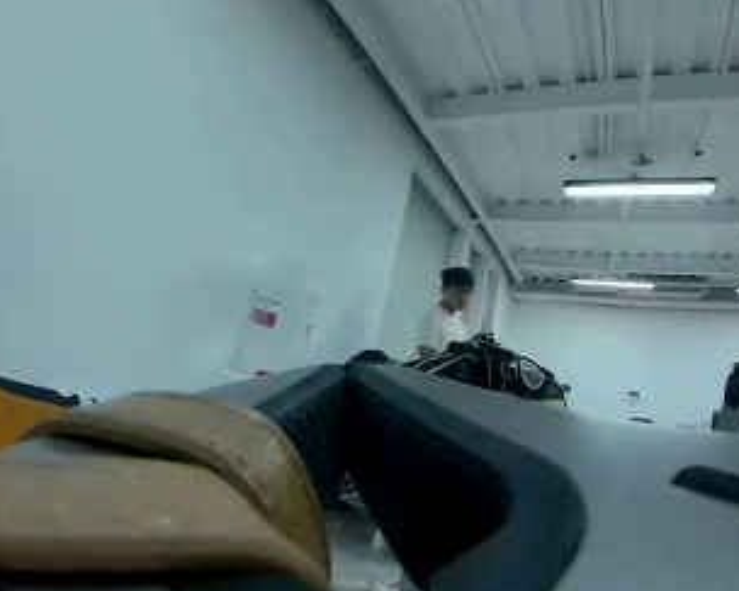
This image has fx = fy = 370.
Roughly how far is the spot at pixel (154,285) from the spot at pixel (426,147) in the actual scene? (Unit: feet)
approx 8.1ft

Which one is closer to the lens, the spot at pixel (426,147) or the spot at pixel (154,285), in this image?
The spot at pixel (154,285) is closer to the camera.

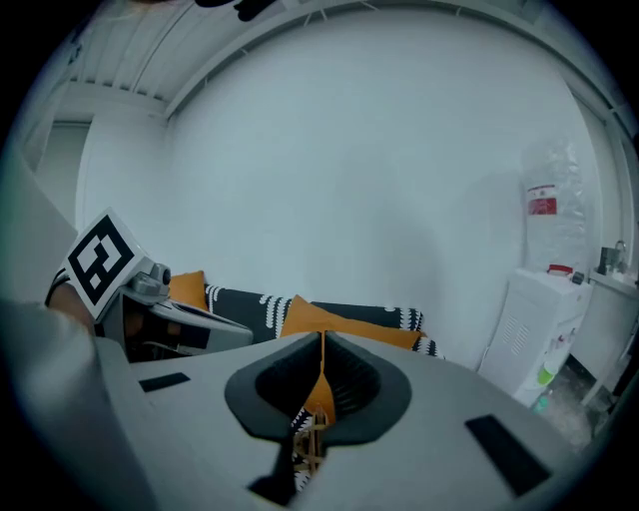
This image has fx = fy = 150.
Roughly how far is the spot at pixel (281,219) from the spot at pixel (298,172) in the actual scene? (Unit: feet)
approx 0.8ft

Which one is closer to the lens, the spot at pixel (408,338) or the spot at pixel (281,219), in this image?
The spot at pixel (408,338) is closer to the camera.

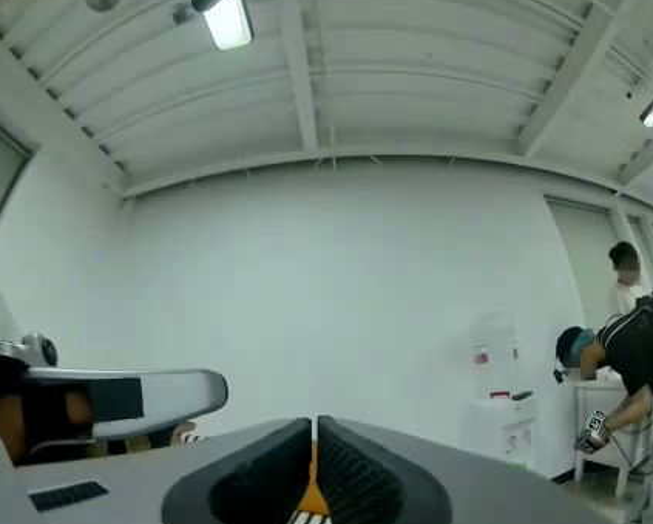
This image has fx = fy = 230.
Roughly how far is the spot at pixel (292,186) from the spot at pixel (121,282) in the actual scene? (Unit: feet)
approx 5.8ft

